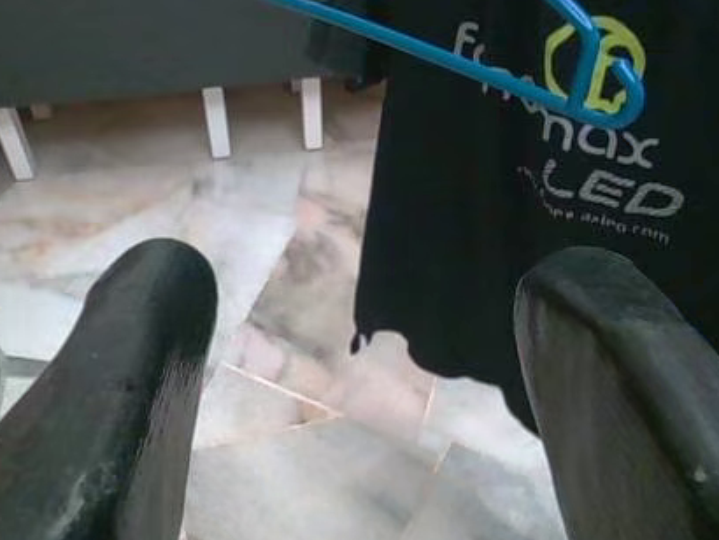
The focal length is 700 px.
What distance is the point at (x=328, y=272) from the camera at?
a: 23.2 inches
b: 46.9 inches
b
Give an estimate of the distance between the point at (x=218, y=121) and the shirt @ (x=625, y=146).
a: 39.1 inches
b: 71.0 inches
a
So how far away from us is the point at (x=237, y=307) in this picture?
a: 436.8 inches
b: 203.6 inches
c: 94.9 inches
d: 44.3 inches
d
